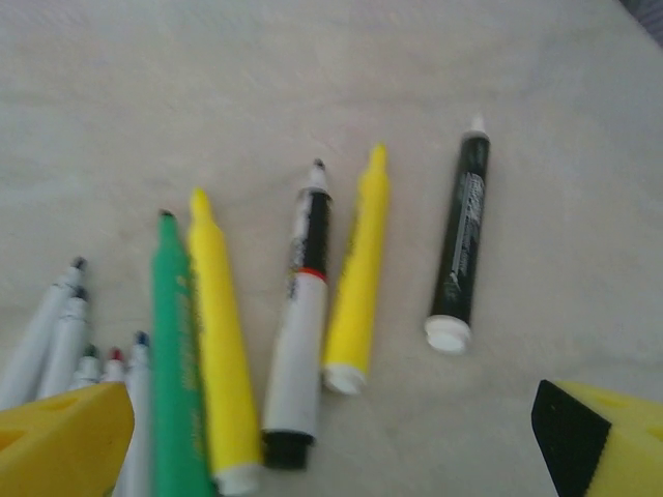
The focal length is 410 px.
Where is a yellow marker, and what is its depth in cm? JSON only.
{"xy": [350, 328], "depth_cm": 14.0}
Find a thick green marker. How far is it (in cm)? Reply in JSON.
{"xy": [180, 465], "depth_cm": 11.5}
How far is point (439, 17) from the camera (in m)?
0.299
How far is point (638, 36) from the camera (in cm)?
28.4
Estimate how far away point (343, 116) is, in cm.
23.0
